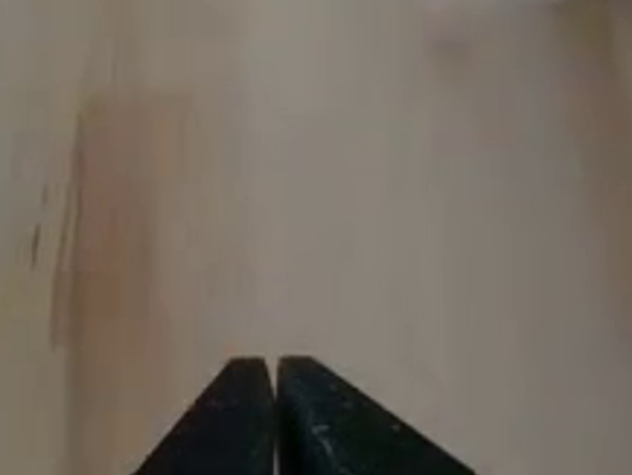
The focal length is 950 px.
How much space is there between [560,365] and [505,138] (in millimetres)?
60

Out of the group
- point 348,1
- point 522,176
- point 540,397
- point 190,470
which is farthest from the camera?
point 348,1

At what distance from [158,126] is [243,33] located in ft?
0.123

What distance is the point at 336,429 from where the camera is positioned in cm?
8.5

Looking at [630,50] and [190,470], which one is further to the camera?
[630,50]

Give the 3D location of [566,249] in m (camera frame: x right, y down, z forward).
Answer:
(0.057, 0.003, 0.226)

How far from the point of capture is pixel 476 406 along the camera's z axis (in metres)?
0.209

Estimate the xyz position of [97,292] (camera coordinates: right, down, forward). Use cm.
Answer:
(-5.3, 1.3, 22.3)

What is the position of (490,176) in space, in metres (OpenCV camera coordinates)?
(0.042, -0.015, 0.237)

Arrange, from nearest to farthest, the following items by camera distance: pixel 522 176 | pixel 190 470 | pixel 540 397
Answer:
pixel 190 470, pixel 540 397, pixel 522 176

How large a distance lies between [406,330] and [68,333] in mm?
78

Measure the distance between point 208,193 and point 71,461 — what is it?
0.074 m

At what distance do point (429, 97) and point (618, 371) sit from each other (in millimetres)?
83

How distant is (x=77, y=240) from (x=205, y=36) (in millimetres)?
70

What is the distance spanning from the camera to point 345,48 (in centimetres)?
25.7

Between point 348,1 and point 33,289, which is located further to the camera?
point 348,1

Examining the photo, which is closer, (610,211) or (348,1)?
(610,211)

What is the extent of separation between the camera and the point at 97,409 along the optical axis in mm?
209

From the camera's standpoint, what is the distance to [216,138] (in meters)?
0.244

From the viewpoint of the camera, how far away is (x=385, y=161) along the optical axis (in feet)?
0.785

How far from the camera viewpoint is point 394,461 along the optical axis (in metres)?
0.078

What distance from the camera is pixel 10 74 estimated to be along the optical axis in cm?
25.6

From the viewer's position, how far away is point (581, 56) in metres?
0.254
